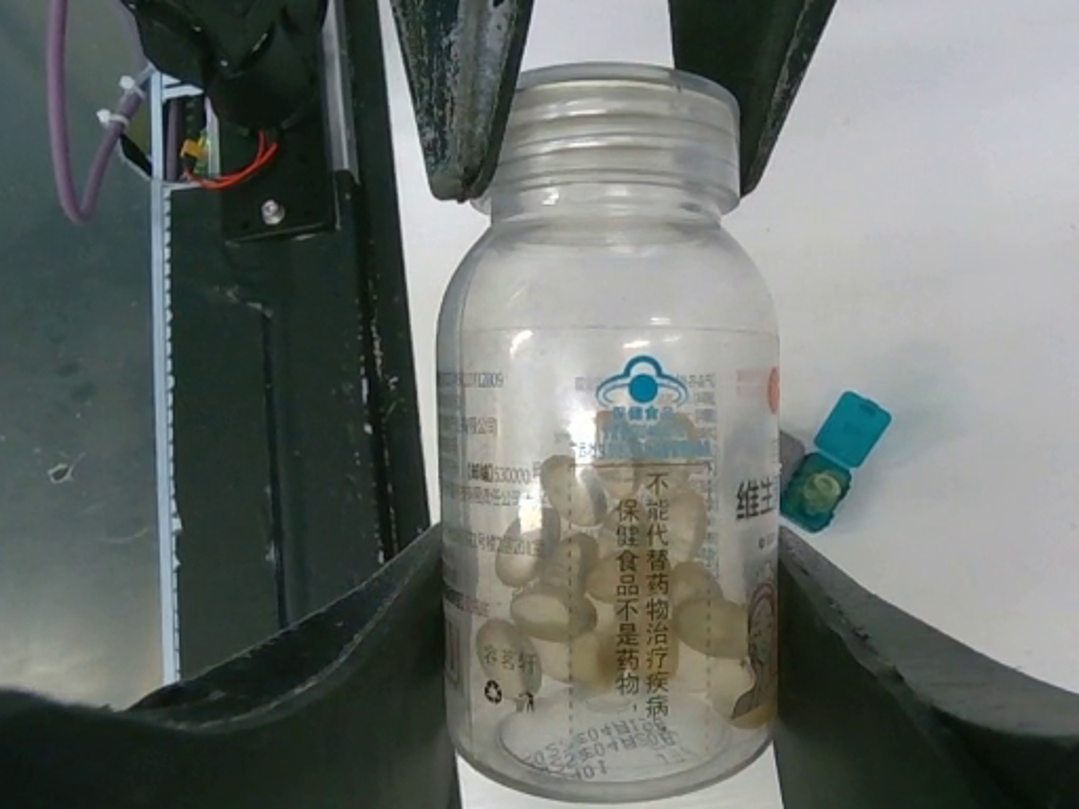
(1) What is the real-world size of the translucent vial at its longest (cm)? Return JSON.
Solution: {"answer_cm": 9.8}
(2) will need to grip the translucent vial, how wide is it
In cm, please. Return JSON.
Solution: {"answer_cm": 4.9}
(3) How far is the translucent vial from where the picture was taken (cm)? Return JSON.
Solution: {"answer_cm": 10.7}
